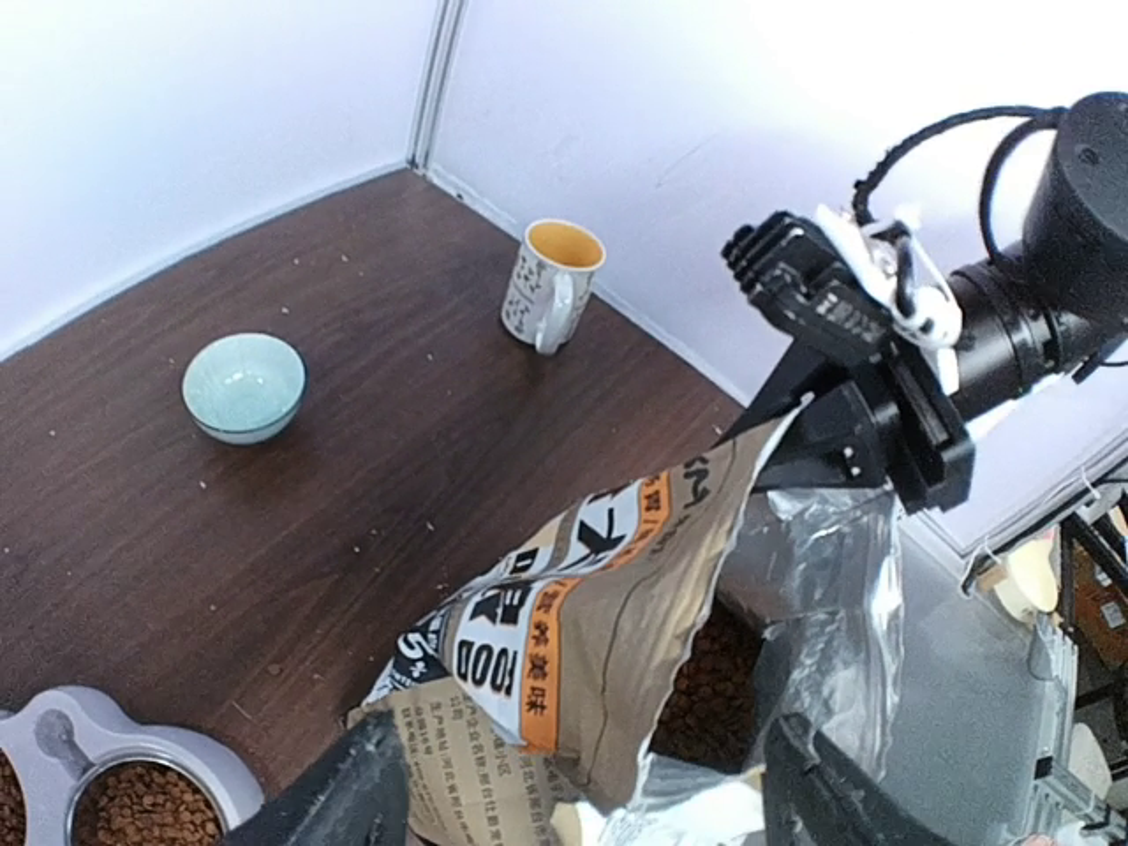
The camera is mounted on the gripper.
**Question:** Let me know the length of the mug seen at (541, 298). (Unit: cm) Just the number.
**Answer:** 14.0

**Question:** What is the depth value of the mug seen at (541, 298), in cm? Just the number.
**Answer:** 59.7

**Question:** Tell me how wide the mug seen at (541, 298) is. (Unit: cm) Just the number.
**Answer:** 8.3

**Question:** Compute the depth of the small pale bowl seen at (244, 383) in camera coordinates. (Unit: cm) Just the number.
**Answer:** 47.9

